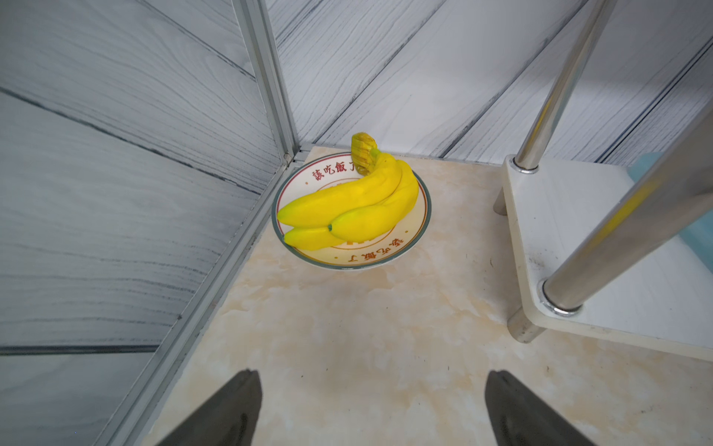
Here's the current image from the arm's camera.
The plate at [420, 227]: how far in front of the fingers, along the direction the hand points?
19.6 cm
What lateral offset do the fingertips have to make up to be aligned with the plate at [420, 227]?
Right 6.4 cm
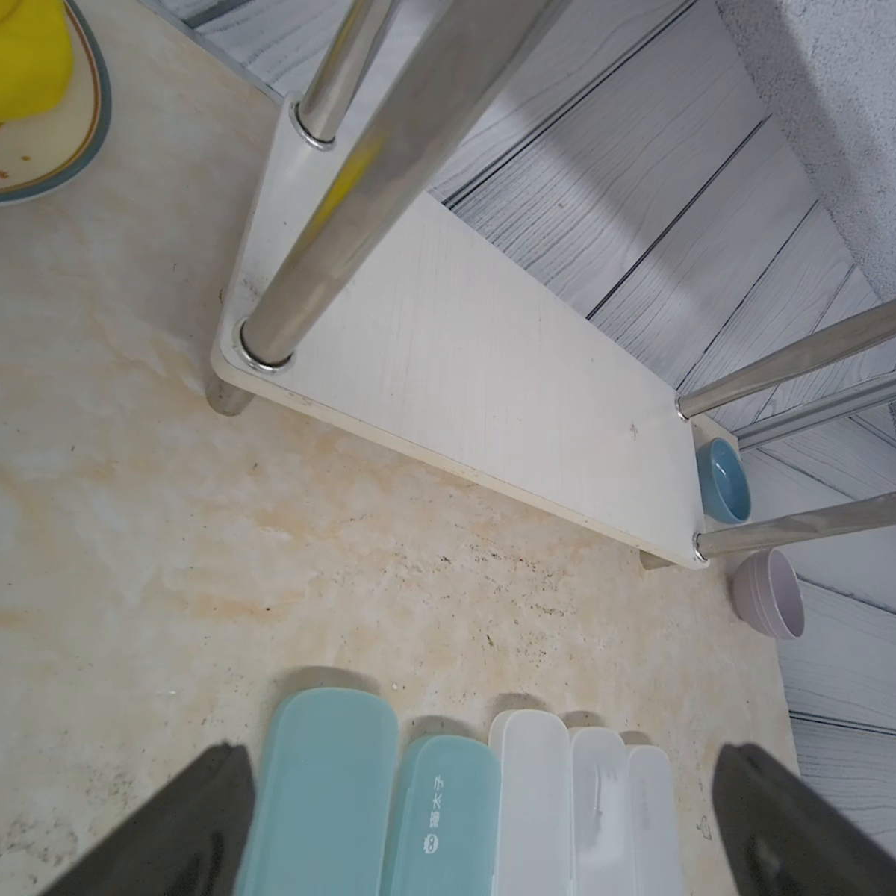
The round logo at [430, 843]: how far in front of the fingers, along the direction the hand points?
11.0 cm
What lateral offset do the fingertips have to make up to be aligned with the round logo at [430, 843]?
Left 2.3 cm
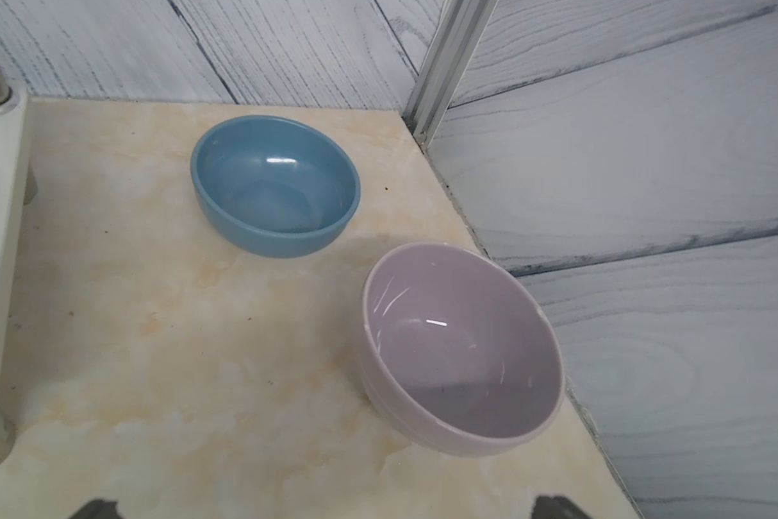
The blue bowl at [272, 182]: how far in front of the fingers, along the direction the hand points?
25.9 cm
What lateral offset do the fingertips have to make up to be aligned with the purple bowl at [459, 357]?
Right 7.8 cm
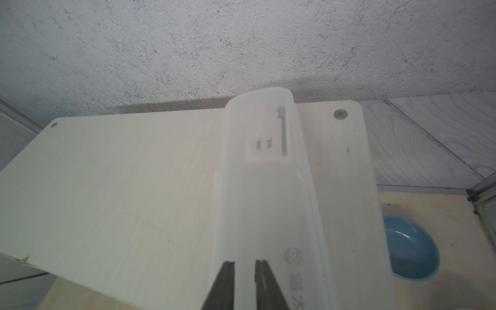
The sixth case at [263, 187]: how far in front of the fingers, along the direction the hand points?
4.8 cm
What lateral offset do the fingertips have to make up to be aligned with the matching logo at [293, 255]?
Right 2.8 cm
